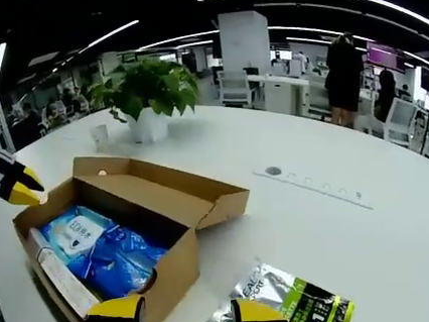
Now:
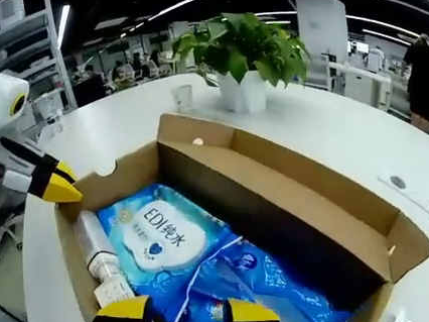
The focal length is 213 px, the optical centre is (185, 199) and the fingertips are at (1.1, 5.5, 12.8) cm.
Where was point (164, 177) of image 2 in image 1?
[81, 200]
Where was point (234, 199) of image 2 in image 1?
[120, 207]
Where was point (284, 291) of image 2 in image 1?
[142, 249]
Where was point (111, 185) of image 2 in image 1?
[46, 210]
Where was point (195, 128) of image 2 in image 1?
[99, 164]
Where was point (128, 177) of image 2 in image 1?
[56, 203]
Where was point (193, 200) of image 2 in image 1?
[97, 211]
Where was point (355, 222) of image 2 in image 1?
[198, 201]
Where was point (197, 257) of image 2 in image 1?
[96, 240]
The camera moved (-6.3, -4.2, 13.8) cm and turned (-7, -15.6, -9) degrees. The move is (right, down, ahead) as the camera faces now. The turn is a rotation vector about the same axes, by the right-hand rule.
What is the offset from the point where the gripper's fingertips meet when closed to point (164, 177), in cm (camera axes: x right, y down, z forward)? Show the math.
In image 1: (81, 200)
Lens distortion: too large to triangulate
Depth ≈ 29.2 cm
Right of the camera = (x − centre x) × depth / focal length = (164 − 185) × 29.2 / 213 = -2.9 cm
Down from the camera = (y − centre y) × depth / focal length = (177 − 199) × 29.2 / 213 = -3.0 cm
Offset = (right, down, depth) − fingertips = (-2.9, -3.0, 29.2) − (1.1, 5.5, 12.8) = (-4.0, -8.5, 16.4) cm
Between the fingers? no
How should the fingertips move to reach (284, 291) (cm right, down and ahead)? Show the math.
In image 1: (142, 249)
Lens distortion: too large to triangulate
Depth ≈ 13.5 cm
Right of the camera ≈ 7.3 cm
Down from the camera ≈ 6.8 cm
Offset = (right, down, depth) − fingertips = (7.3, 6.8, 13.5) − (1.1, 5.5, 12.8) = (6.2, 1.3, 0.7) cm
Between the fingers? no
